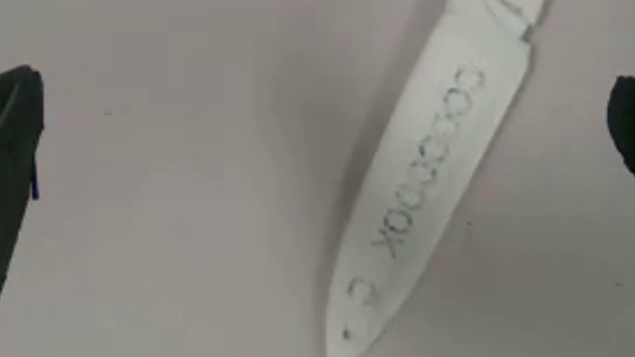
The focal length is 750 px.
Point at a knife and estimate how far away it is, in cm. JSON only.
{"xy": [463, 127], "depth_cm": 22.6}
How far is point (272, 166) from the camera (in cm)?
23.5
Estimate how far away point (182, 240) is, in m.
0.236
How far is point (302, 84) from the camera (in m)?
0.237
